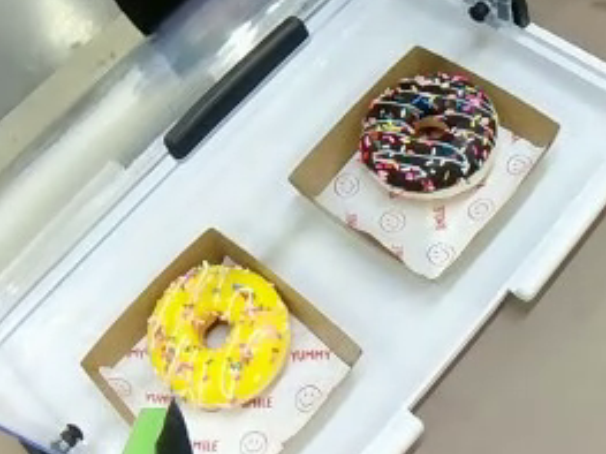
If a cursor moved straight across the picture from left to right, would it pass the sprinkled donut at column 429, row 130 before the yellow donut at column 220, row 376?
=> No.
With pixel x growing to the right, is the x of the sprinkled donut at column 429, row 130 minus the x of the yellow donut at column 220, row 376 positive or negative?
=> Positive.
If the photo were a map with north at the top, would the yellow donut at column 220, row 376 be south of the sprinkled donut at column 429, row 130?
=> Yes.
